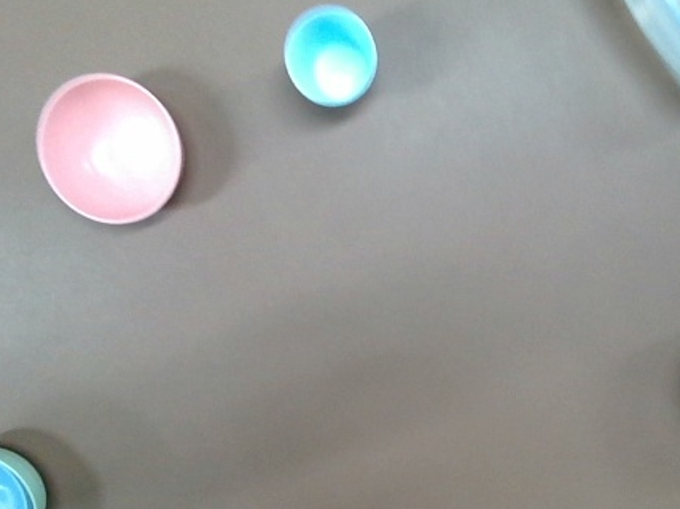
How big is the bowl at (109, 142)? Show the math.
True size ≈ 13.5 cm
Edges: (61, 197), (158, 100)
Size in the image = √((158 − 61)² + (197 − 100)²) = 137 px
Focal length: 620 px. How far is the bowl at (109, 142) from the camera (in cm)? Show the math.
Depth = focal length × true size ÷ size in the image = 620 × 13.5 ÷ 137 = 61.1 cm
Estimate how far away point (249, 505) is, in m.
0.712
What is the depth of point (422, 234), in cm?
62.9
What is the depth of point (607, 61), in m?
0.582
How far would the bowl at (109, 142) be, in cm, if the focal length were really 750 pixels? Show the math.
Depth = focal length × true size ÷ size in the image = 750 × 13.5 ÷ 137 = 73.9 cm
